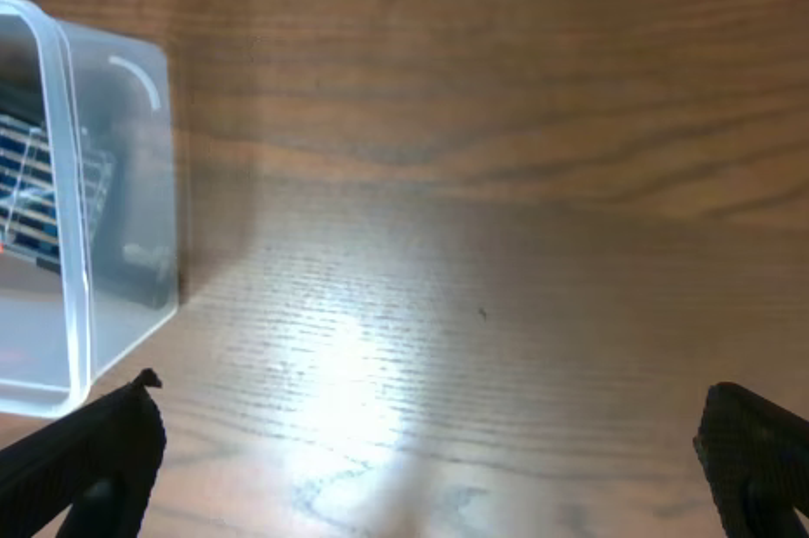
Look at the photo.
**What's the distance from the claw tips to the container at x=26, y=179?
a. 0.190 m
b. 0.063 m
c. 0.331 m
d. 0.109 m**
c. 0.331 m

